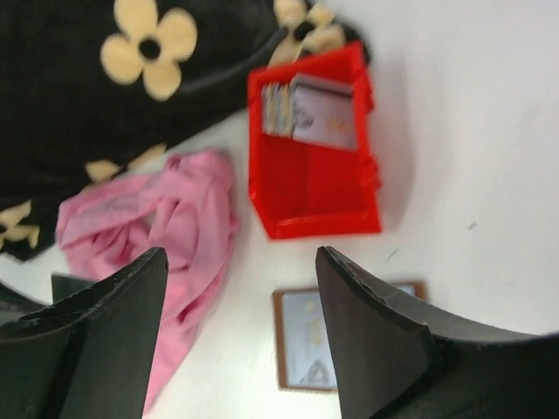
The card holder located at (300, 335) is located 279 millimeters from the end effector's fingertips.
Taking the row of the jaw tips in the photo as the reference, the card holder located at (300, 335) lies below it.
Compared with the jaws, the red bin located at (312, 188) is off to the right.
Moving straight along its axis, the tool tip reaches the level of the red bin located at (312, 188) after 210 millimeters.
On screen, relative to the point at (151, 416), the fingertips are higher.
